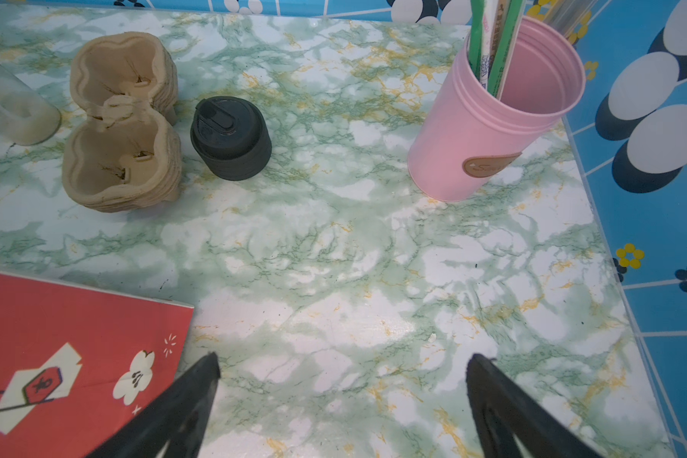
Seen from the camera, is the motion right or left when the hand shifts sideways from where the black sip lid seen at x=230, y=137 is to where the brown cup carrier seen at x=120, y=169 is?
left
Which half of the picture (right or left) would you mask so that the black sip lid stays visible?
right
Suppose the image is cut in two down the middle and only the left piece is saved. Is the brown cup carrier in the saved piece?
yes
